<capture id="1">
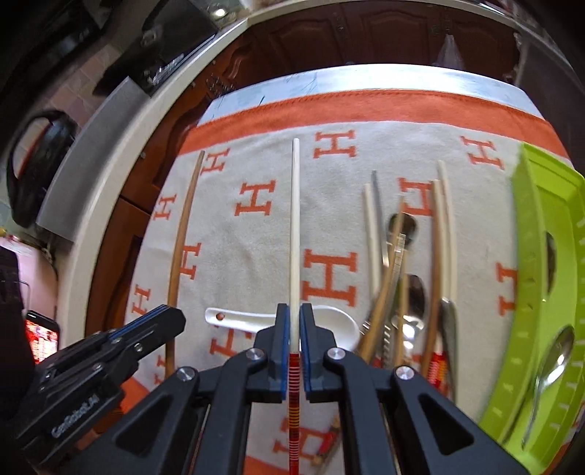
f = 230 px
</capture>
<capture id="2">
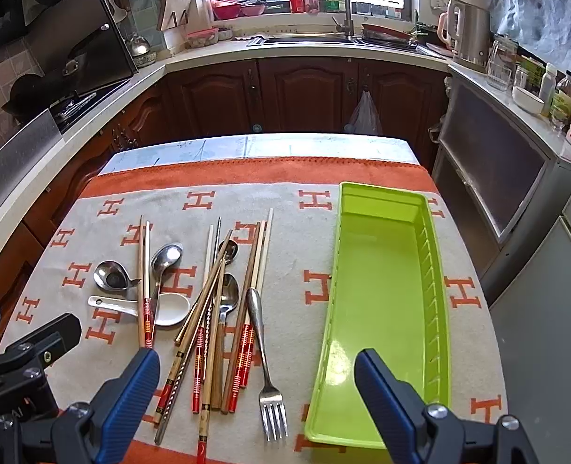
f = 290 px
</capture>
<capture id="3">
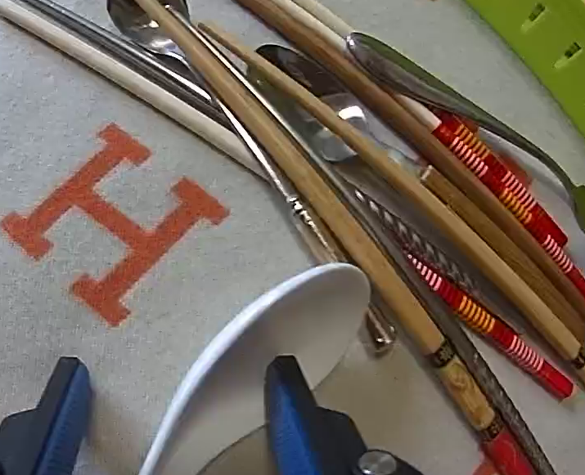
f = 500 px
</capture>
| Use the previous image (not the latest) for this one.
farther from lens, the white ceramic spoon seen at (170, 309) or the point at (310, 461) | the white ceramic spoon seen at (170, 309) |
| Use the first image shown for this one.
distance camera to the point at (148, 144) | 0.33 metres |
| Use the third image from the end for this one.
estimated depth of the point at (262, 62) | 0.65 metres |
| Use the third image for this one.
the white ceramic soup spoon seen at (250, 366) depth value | 0.11 metres |
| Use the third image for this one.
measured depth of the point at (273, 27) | 0.16 metres |
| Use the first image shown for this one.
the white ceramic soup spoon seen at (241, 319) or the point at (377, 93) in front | the white ceramic soup spoon seen at (241, 319) |
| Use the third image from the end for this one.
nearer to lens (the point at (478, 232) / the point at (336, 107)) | the point at (478, 232) |
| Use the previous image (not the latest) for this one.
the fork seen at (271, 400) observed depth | 0.22 metres |
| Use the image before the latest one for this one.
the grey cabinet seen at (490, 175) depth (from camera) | 0.70 metres |
